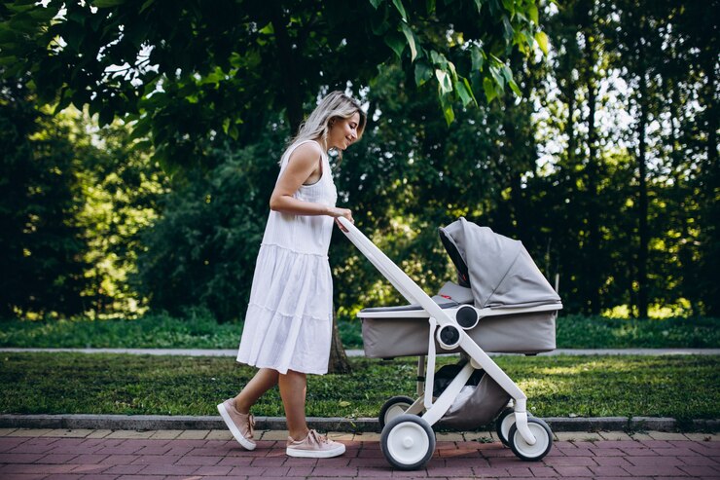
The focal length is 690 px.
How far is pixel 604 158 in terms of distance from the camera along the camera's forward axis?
22.3 meters

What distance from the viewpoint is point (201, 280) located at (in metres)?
19.3

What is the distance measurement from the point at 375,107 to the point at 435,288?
16.3ft

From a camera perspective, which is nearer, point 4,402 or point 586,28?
point 4,402

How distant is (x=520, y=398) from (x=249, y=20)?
15.2 feet

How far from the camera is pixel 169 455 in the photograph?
4.33 m

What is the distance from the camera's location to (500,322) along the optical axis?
4.07 metres

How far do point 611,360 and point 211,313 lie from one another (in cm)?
1177

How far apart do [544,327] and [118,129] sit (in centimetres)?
2394

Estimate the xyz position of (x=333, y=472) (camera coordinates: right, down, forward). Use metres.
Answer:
(-0.15, 1.32, 3.91)

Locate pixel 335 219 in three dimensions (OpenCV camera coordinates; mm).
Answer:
(-156, -128, 4332)

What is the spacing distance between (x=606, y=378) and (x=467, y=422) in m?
3.50

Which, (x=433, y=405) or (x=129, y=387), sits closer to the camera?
(x=433, y=405)

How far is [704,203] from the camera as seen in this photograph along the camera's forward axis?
1875cm

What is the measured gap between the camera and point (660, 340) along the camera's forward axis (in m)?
11.6

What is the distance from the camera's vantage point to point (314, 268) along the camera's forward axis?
426 cm

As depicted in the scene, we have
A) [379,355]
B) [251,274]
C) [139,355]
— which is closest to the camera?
[379,355]

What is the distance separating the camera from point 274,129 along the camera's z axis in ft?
59.2

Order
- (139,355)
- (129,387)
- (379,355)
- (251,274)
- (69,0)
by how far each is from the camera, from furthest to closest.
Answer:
(251,274) → (139,355) → (129,387) → (69,0) → (379,355)

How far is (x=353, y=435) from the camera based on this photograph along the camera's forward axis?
4.86 meters

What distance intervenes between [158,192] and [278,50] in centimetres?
2040

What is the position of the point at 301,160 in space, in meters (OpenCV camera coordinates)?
(-0.35, -0.48, 4.13)

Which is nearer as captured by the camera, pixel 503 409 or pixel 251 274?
pixel 503 409
